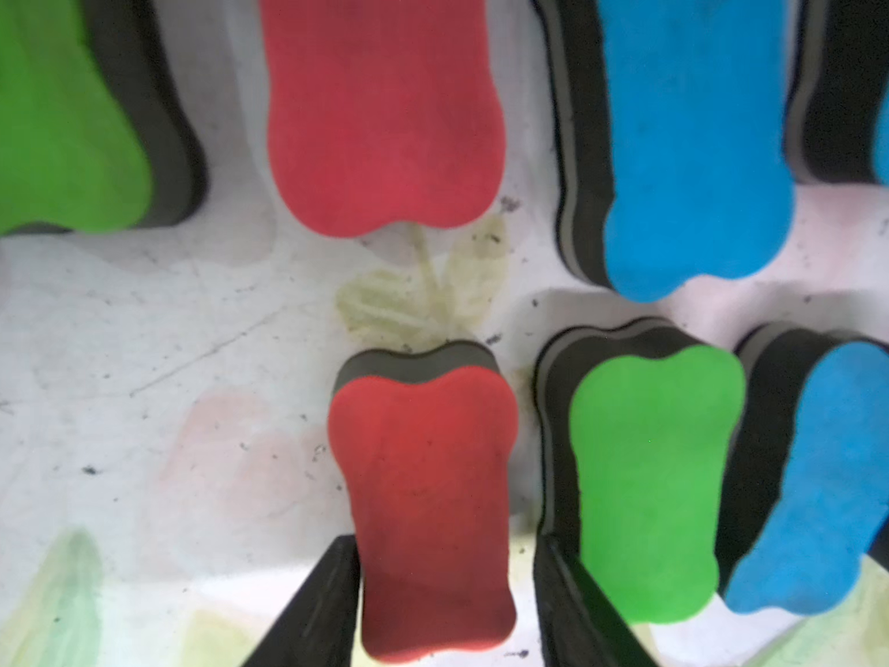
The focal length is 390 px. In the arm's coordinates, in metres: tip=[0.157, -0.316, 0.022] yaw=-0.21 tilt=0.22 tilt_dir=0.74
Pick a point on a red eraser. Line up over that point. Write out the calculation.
Red eraser: pixel (428, 497)
Where the gripper would land: (447, 557)
Offset right in the picture ≈ -0.004 m
Offset up in the picture ≈ 0.021 m
Picture right, in the arm's axes = (cos(yaw), sin(yaw)) = (cos(-0.21), sin(-0.21)) = (0.978, -0.208)
Picture up, in the arm's axes = (-sin(yaw), cos(yaw)) = (0.208, 0.978)
Move = offset right * picture right + offset up * picture up = -0.004 * (0.978, -0.208) + 0.021 * (0.208, 0.978) = (0.000, 0.021) m
New position = tip + move = (0.157, -0.316) + (0.000, 0.021) = (0.157, -0.295) m
Length of the move = sqrt(0.000^2 + 0.021^2) = 0.021 m
Lined up before moving (within 0.02 m)? 0.021 >= 0.02, so no
